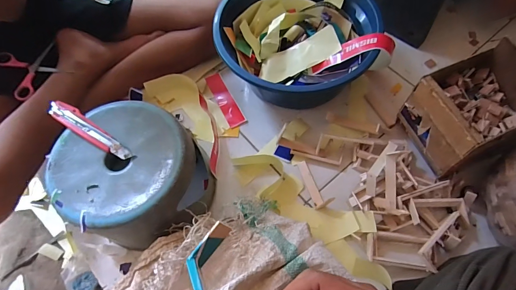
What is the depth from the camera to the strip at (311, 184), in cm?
64.5
